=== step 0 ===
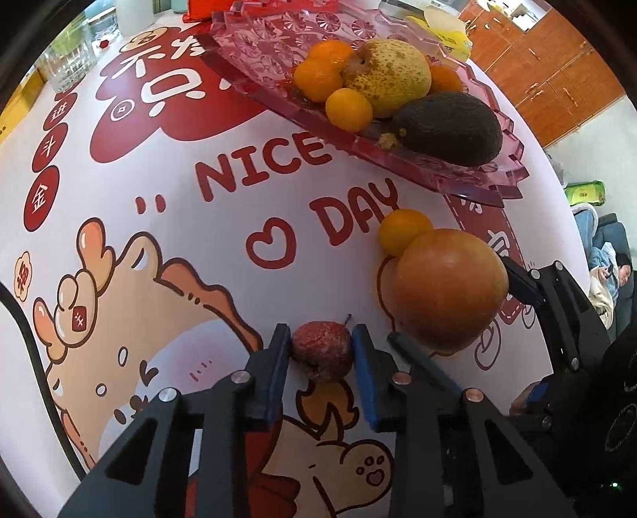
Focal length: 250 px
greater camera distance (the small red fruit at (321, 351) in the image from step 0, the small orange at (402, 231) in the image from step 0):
the small orange
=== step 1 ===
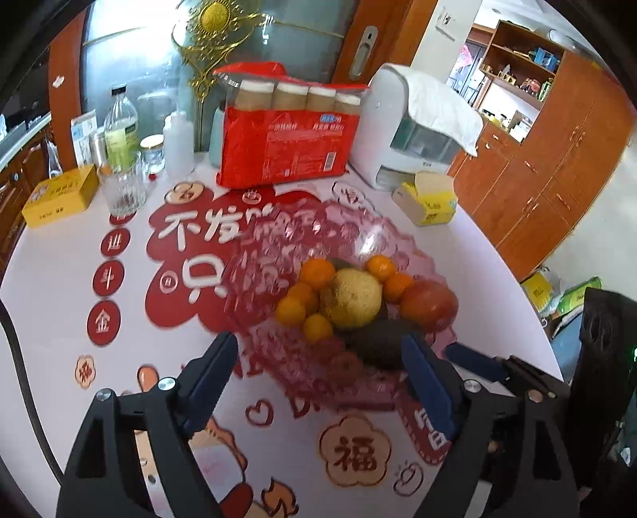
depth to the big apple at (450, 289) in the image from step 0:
3.8 in
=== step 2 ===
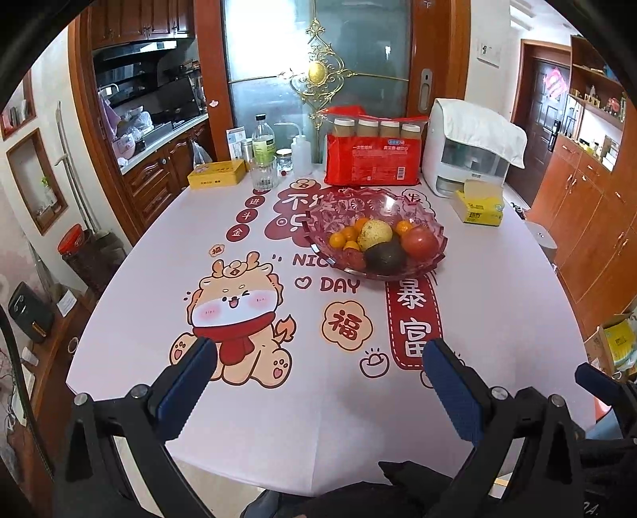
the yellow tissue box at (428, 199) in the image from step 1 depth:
18.9 in
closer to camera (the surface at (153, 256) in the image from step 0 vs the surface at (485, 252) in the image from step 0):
the surface at (485, 252) in the image from step 0
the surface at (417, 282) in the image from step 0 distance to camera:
4.2 in
